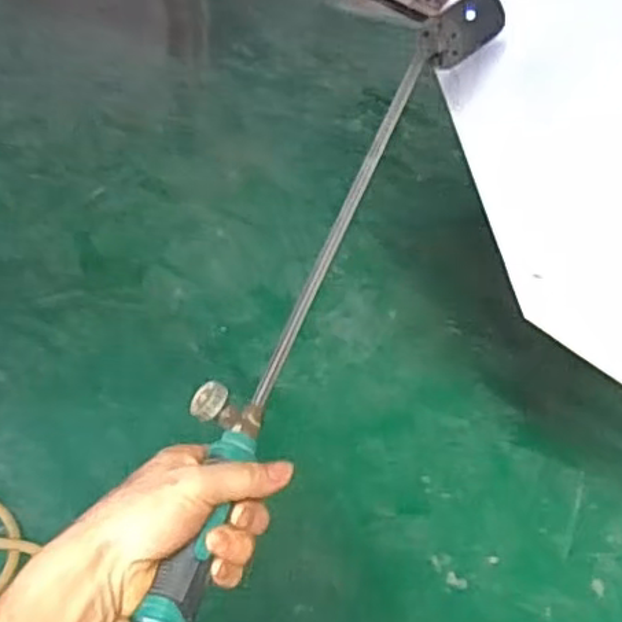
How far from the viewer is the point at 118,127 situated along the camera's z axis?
2.281 meters

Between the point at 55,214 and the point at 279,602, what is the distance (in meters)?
1.154

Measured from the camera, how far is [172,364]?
162.6 centimetres

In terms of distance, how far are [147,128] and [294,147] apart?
1.469 feet

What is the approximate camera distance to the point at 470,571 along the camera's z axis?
1.278 m

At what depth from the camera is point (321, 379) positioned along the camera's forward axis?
1.571m

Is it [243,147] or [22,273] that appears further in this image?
[243,147]

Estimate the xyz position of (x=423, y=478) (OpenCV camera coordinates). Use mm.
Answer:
(202, 300, 1415)

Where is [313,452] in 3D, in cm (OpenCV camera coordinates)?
(0.5, 25.8, 143.6)

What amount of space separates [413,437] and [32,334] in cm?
82.2

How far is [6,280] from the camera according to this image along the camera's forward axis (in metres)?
1.818

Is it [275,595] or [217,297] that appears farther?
[217,297]

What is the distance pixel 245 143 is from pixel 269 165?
0.546 ft

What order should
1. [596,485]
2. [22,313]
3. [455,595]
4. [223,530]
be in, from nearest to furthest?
[223,530], [455,595], [596,485], [22,313]

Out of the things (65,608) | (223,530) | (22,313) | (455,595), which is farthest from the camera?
(22,313)

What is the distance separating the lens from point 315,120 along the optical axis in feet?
7.579

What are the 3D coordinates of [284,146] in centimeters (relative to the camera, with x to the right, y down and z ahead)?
(-7.2, -45.5, 220.2)

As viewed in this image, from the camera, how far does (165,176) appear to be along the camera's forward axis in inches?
82.51

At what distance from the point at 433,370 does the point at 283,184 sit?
0.680 m

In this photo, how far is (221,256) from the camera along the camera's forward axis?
1.850m

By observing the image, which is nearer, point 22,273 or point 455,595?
point 455,595

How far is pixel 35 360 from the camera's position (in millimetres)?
1586

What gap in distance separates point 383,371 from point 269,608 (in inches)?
21.29
